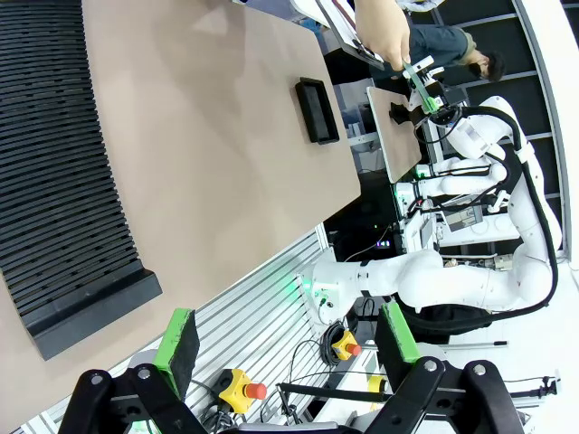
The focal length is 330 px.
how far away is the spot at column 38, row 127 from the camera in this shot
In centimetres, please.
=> 28.9 centimetres
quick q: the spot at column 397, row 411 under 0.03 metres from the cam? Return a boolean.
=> False
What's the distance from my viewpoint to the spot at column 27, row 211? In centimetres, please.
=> 27.5 centimetres
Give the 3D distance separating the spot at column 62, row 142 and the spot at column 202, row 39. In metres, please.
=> 0.370 metres
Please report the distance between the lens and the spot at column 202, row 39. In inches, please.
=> 22.0 inches
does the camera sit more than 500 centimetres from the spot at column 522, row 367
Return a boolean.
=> False
